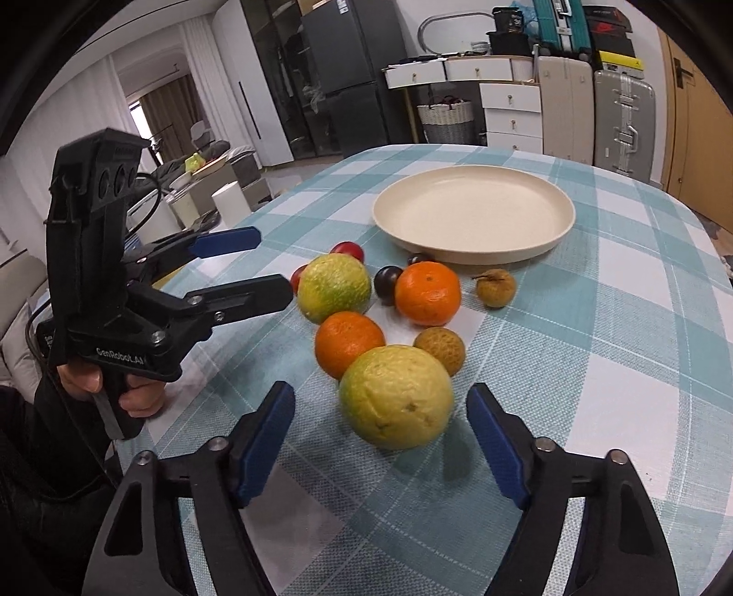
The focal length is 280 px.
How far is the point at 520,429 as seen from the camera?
0.078m

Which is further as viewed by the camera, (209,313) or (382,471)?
(382,471)

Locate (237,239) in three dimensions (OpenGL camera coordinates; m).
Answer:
(-0.103, 0.056, -0.179)

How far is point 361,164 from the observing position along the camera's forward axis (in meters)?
0.516

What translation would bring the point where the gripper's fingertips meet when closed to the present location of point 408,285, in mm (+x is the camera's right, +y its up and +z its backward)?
(15, 54, -32)

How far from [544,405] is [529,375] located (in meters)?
0.021

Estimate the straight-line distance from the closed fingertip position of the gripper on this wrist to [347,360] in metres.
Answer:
0.024

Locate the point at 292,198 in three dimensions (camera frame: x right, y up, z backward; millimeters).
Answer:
(-157, 213, -457)

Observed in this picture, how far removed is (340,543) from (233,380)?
141 mm

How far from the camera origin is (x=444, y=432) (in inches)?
5.34

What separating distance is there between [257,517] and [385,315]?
158 mm

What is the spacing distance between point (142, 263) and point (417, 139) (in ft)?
6.890

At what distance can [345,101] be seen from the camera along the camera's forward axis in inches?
66.33

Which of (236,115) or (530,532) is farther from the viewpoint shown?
(236,115)

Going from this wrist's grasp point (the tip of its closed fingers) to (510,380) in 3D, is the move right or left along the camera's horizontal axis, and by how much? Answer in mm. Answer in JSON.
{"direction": "right", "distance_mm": 74}

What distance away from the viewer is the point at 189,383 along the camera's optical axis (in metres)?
0.197

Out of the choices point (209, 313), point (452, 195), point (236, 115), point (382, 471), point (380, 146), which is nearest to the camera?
point (209, 313)

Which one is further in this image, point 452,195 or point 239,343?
point 452,195

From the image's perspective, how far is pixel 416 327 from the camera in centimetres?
18.8

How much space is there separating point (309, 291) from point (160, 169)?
2.378 m

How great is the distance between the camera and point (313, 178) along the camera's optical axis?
1.719ft

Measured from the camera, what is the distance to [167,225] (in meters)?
0.721

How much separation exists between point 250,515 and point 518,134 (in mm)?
1910

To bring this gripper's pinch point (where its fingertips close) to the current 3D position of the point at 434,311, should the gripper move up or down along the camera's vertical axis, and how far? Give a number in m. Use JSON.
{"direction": "up", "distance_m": 0.039}

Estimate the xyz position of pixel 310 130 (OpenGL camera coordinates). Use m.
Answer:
(-0.686, 1.839, -2.272)

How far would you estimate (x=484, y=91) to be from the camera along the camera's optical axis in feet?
3.873

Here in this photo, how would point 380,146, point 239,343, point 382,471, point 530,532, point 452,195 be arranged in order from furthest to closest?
point 380,146, point 452,195, point 239,343, point 382,471, point 530,532
